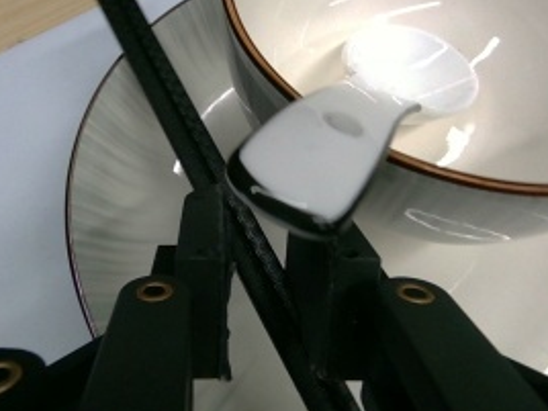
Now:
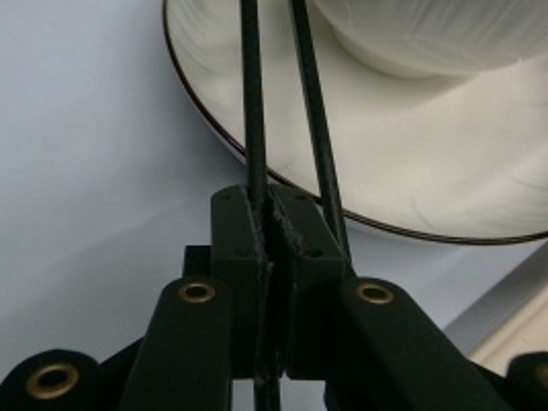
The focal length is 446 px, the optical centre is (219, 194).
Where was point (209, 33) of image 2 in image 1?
[145, 180]
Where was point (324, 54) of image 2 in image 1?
hidden
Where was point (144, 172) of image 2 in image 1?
hidden
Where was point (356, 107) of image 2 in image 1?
hidden
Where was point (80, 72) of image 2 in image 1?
[3, 242]
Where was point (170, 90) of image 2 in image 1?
hidden
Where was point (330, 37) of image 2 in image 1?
hidden
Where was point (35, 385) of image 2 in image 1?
on the gripper
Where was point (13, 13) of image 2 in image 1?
out of view
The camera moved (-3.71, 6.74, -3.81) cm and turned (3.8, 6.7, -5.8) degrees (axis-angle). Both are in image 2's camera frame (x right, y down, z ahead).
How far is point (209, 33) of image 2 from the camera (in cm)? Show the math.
Match in image 1: (145, 180)
Lens distortion: small
With the camera's turn undone = (145, 180) rotated by (-3.8, -6.7, 5.8) degrees = (91, 199)
Disparity in y = 199 − 33 = 166 px
Pixels from centre = 199 − 194 = 5 px
Depth = (focal length × move down − pixels from centre × move ahead) / disparity = (446 × 6.74 − 5 × (-3.81)) / 166 = (3006.04 − (-19.05)) / 166 = 3025.09 / 166 = 18.2 cm
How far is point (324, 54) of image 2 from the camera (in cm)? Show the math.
Match in image 1: hidden, so can't triangulate
Depth by eye ≈ 19.0 cm
